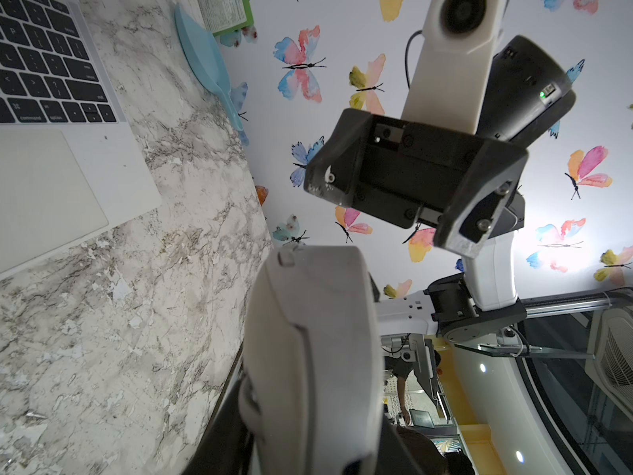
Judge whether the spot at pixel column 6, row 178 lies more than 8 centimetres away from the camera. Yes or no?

Yes.

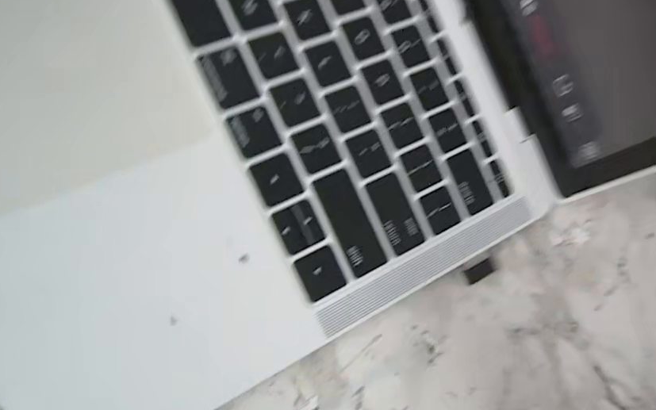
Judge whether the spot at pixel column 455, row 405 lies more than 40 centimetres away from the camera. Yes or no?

No.

